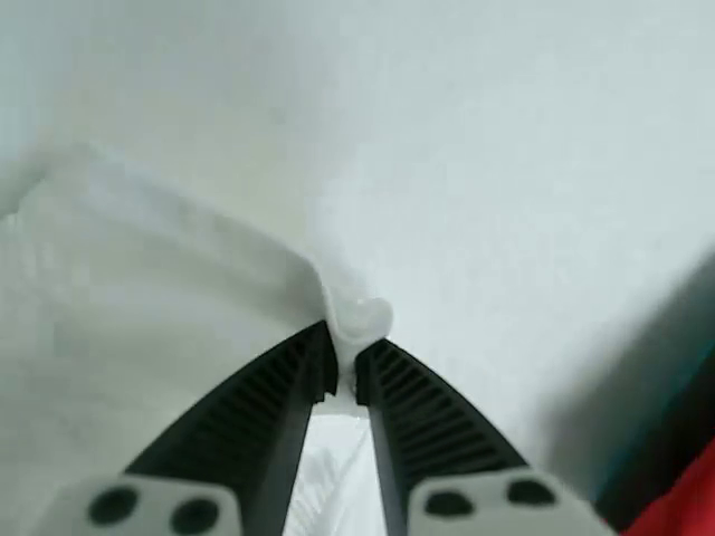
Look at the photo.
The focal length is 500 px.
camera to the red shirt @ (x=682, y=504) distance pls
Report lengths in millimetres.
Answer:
I'd say 159mm.
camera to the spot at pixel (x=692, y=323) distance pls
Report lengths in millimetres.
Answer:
I'd say 196mm.
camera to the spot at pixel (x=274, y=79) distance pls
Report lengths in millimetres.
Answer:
I'd say 169mm.
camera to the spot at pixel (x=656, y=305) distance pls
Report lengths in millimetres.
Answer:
I'd say 194mm.
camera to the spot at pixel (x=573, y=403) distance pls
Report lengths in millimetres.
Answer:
I'd say 199mm.
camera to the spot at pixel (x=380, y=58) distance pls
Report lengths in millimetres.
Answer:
I'd say 170mm.
